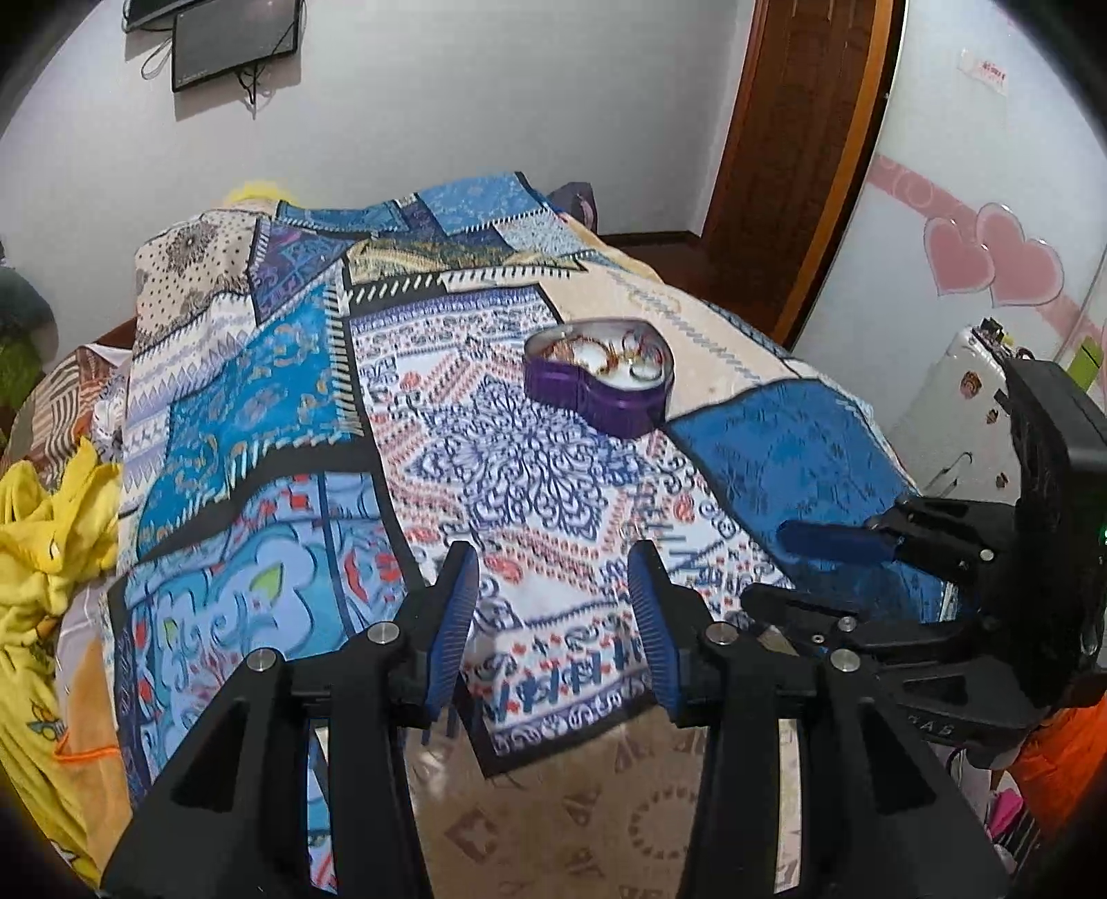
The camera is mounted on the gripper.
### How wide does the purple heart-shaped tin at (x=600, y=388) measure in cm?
~9.4 cm

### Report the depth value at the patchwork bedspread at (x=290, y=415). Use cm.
~22.7 cm

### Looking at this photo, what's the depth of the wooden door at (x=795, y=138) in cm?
~126.3 cm

